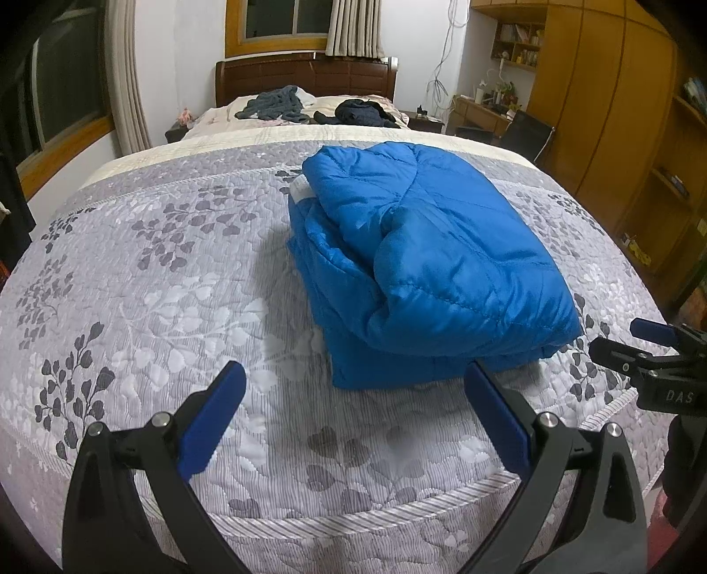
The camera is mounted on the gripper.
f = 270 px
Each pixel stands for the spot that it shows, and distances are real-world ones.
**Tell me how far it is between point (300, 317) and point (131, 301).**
Roughly 20.1 cm.

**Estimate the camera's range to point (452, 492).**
Roughly 14.6 cm.

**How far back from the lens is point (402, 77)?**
Roughly 212.5 cm.

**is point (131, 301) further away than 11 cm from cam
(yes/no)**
Yes.

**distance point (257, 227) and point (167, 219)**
Roughly 16.0 cm.

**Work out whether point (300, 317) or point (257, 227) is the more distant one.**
Point (257, 227).

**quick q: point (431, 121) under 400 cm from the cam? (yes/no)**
Yes.

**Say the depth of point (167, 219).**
Roughly 32.3 cm.

